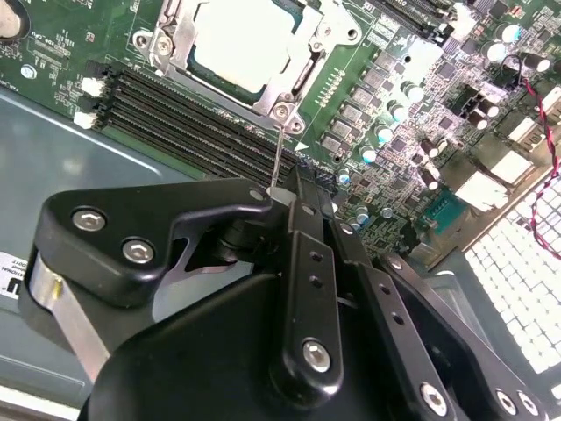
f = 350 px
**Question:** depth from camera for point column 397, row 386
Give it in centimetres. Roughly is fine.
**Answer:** It's roughly 7 cm from the lens.

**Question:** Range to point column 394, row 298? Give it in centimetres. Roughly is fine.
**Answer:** I'd say 9 cm.

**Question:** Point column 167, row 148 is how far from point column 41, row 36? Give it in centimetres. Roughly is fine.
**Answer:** The distance is about 9 cm.

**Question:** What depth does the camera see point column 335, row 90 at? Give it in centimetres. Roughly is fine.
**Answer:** I'd estimate 19 cm.

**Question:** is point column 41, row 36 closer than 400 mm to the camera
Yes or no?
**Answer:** Yes.

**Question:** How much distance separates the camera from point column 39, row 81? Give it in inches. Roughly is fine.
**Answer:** It's 8 in away.

